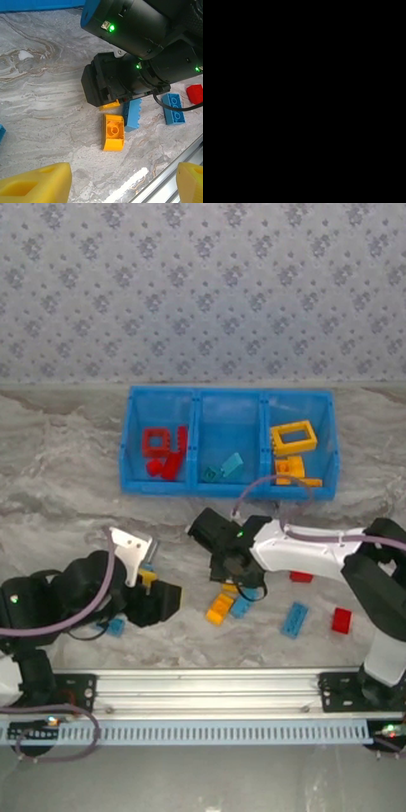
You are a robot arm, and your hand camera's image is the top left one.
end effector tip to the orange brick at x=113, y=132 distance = 0.193 m.
